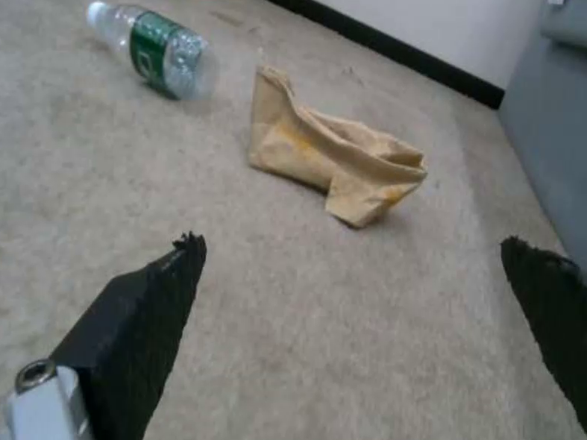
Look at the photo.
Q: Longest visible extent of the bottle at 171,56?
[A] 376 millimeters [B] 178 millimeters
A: B
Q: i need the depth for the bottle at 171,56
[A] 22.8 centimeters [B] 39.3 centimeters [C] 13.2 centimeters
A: B
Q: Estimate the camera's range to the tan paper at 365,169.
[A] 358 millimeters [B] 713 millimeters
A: A
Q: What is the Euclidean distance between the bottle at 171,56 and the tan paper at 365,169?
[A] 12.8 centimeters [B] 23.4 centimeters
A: B
